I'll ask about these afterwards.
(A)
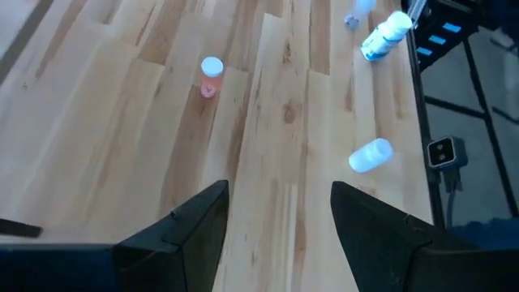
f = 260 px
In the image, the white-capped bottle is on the right.
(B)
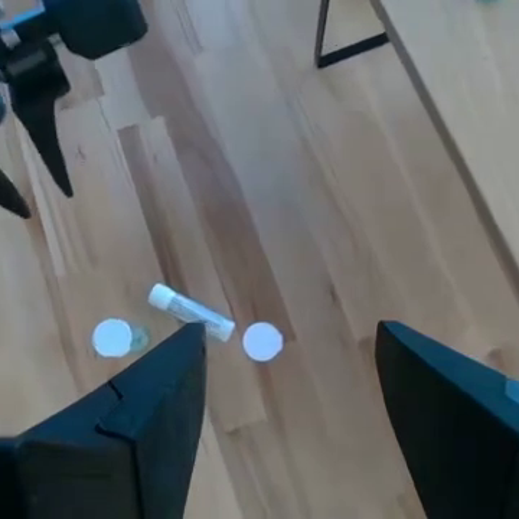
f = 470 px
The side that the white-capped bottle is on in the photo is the left.
